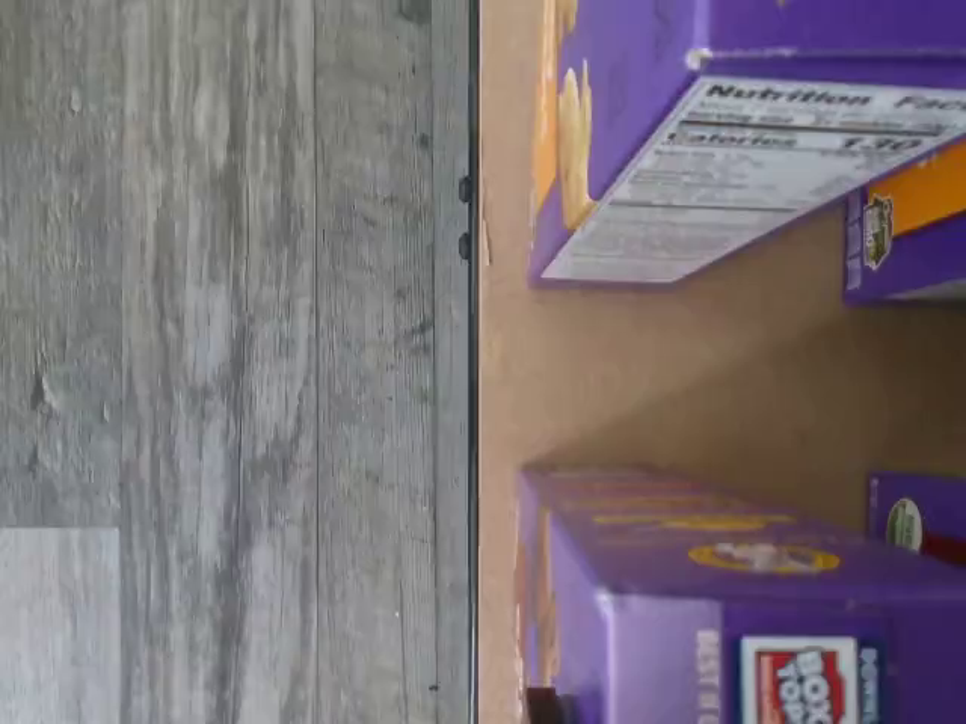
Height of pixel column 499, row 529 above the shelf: 0 centimeters
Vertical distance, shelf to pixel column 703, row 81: 20 centimeters
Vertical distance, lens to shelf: 30 centimeters
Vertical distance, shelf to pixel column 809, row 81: 20 centimeters
